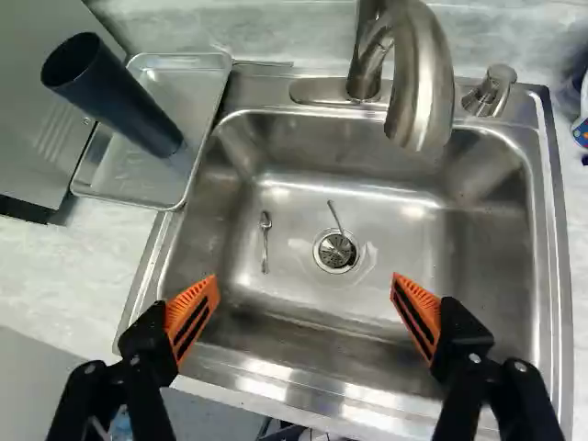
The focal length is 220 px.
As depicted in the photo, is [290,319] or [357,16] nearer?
[357,16]

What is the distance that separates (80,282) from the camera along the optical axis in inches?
14.60

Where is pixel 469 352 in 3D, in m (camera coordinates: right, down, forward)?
(0.083, 0.061, 0.107)

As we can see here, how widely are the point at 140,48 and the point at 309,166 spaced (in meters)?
0.436

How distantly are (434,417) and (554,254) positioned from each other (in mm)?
272

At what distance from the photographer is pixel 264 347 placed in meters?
0.341

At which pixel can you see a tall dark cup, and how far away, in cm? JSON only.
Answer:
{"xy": [124, 101], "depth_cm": 29.0}

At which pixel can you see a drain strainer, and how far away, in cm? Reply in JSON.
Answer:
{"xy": [336, 250], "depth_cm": 53.8}

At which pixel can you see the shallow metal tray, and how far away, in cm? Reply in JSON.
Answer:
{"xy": [218, 77], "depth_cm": 43.4}

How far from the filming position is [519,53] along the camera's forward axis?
0.337m

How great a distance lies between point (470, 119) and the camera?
358 mm

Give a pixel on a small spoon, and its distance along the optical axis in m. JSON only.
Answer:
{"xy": [265, 241], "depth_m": 0.553}

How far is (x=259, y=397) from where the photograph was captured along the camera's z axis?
0.288 m

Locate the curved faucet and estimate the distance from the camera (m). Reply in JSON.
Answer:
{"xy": [424, 83], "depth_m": 0.154}

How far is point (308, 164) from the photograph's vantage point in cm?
52.9

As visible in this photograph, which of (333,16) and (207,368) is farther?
(333,16)

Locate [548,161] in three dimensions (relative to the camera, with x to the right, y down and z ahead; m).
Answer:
(0.376, -0.103, 0.323)

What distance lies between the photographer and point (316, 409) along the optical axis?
0.280 metres

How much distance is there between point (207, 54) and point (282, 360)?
564mm

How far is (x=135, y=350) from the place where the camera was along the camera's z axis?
103 mm

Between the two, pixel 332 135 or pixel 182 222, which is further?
pixel 332 135

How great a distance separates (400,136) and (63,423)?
240 millimetres

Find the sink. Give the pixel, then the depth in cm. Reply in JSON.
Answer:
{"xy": [312, 326], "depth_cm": 46.8}
